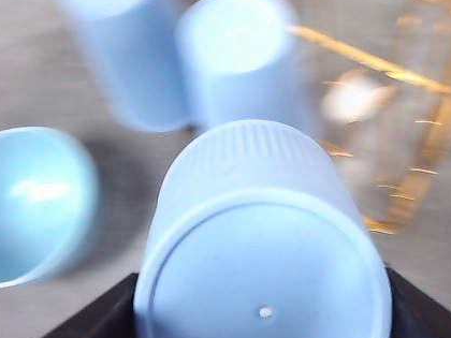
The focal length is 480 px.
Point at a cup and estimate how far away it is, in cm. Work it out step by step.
Position in the image: (263, 297)
Endpoints: (140, 275), (386, 275)
Size in the image = 386 - 140 = 246 px
Actual size ≈ 5.2 cm
Depth = focal length × actual size / size in the image = 480 × 5.2 / 246 = 10.1 cm
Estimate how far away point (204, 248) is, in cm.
10.2
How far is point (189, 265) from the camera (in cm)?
10.2
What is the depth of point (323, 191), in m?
0.107
